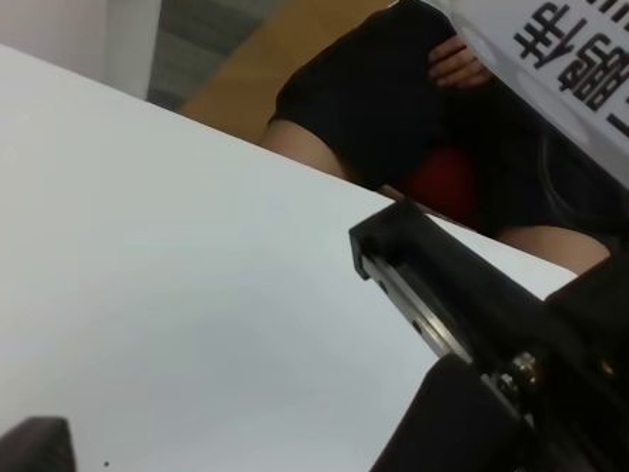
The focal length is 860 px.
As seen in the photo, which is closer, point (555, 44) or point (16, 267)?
point (555, 44)

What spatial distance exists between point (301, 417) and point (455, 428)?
0.821 feet

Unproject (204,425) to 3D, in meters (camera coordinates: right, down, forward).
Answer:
(-0.049, 0.086, 0.390)

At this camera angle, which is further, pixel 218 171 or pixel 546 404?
pixel 218 171

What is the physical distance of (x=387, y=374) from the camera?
447 mm

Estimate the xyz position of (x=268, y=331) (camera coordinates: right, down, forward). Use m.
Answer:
(-0.024, 0.049, 0.445)

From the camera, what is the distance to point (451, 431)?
0.166 meters

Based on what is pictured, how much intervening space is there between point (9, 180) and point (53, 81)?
103 mm

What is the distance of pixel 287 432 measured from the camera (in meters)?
0.400

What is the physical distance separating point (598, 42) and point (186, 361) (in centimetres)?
30.9

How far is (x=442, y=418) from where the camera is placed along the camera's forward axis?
0.168 metres

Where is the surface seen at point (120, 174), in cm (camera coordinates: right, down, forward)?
(-11.2, -3.5, 50.7)

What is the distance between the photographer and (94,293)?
17.00 inches

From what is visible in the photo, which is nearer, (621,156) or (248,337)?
(621,156)

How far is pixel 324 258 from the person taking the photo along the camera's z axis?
0.501 metres

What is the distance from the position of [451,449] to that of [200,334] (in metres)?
0.279

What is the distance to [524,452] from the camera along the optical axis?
6.68 inches

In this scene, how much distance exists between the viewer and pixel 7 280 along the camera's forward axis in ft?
1.384

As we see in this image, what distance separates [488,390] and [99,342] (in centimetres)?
27.5

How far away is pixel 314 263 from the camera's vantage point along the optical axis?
496mm

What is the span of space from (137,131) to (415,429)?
0.409 meters
